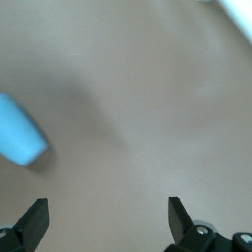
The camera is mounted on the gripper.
Question: Need the left-right offset of the cup @ (x=6, y=128) wrt the fingertips.
(a) left: 16.0 cm
(b) right: 16.0 cm
Answer: a

Question: Robot, how far forward along the gripper's pointing direction is the cup @ (x=6, y=128) from your fingertips?
(a) 26.2 cm
(b) 14.3 cm
(c) 48.1 cm
Answer: b

Question: Robot, how far up or down in your own frame do you need to shift to line up with the cup @ (x=6, y=128)?
(a) down: 4.1 cm
(b) up: 4.1 cm
Answer: b

